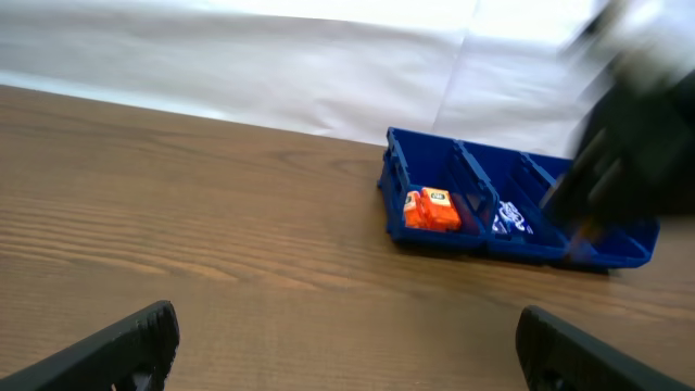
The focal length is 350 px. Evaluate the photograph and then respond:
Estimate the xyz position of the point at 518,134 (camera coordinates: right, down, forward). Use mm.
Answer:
(306, -107, 600)

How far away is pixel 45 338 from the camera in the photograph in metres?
0.242

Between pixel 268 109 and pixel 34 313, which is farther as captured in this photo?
pixel 268 109

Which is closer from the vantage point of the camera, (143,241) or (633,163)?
(633,163)

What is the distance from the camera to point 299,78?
560 mm

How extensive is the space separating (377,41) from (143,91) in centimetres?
39.0

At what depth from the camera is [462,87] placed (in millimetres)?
554

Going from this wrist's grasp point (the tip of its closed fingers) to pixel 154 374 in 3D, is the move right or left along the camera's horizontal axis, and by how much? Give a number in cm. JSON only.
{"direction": "left", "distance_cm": 4.8}

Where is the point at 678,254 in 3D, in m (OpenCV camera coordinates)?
(0.488, 0.084, 0.503)

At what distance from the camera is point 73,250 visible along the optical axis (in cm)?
31.1

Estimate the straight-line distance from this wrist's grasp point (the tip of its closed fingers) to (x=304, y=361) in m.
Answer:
0.192

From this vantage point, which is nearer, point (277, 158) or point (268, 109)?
point (277, 158)

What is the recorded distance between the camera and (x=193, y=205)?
39.6 centimetres

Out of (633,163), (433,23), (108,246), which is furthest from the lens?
(433,23)

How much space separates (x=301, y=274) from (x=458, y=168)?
0.244m

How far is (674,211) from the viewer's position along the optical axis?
156 millimetres

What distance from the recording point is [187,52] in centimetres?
54.9

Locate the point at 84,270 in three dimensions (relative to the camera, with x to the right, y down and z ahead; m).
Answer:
(-0.216, 0.063, 0.295)

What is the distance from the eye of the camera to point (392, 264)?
0.375 m

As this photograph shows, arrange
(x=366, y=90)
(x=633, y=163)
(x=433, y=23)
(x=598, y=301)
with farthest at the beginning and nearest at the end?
1. (x=366, y=90)
2. (x=433, y=23)
3. (x=598, y=301)
4. (x=633, y=163)

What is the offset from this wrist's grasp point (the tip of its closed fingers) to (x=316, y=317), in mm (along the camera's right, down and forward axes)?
(-20, 68, 203)

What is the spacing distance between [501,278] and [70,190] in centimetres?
48.0

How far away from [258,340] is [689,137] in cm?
27.9

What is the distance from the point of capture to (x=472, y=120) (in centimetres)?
58.3

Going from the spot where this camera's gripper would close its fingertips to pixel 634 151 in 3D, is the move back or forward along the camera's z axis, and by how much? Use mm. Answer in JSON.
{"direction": "forward", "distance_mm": 68}

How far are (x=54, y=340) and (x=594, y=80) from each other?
73.5cm

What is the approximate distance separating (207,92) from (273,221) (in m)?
0.306
